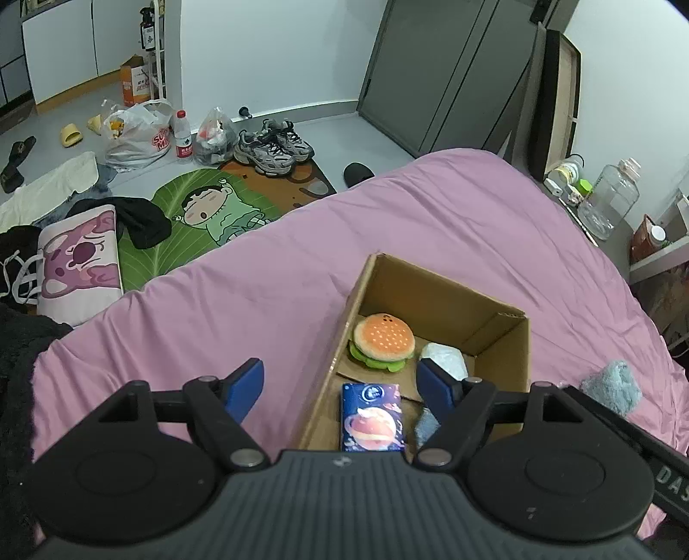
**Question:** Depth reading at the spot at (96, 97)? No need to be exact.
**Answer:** 1269 mm

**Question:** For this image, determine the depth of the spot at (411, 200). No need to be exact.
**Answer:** 451 mm

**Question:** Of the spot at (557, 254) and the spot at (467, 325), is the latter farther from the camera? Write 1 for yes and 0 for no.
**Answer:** 0

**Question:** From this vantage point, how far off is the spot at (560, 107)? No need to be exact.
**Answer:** 651 mm

